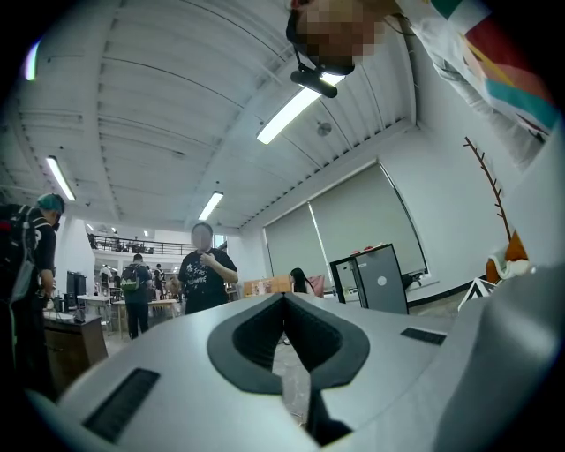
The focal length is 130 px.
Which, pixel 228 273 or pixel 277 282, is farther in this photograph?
pixel 277 282

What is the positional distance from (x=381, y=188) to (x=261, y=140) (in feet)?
7.202

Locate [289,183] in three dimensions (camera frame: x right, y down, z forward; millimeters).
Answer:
(166, -1013, 2920)

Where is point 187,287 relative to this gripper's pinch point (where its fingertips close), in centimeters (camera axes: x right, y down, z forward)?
(-74.5, 41.2, 76.2)

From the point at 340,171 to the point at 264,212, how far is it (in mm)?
2297

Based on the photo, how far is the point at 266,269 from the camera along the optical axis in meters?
3.701

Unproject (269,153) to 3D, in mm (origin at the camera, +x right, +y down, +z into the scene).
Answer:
(-198, -1238, 2032)

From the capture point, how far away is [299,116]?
1.496 meters

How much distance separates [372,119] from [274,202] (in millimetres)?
2826

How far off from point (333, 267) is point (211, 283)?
1.128 metres

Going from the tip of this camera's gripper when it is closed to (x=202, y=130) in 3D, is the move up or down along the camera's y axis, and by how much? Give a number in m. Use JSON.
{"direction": "up", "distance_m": 1.349}

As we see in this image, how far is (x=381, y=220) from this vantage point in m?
2.069

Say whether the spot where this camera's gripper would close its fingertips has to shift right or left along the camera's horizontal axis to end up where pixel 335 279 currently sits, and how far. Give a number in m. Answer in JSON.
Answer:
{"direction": "right", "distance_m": 0.540}

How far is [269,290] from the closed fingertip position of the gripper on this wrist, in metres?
2.760

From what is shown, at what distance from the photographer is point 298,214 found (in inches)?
130.87

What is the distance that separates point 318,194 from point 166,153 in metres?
2.954

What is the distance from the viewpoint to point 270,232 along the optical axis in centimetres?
393.5

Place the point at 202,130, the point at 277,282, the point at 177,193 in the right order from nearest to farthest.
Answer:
the point at 202,130 → the point at 177,193 → the point at 277,282

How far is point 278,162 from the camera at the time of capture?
2.288 m

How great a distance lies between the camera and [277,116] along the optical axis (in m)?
1.167

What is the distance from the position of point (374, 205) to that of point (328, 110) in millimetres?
1761

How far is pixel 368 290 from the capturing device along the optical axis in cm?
102.1

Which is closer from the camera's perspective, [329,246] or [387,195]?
[387,195]

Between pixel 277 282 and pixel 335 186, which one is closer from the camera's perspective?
pixel 335 186

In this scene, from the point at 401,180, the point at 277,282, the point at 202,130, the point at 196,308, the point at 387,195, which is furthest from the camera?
the point at 277,282

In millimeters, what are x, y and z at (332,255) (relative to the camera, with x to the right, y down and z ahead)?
(1061, 579, 2675)

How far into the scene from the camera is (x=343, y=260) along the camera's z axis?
1.358m
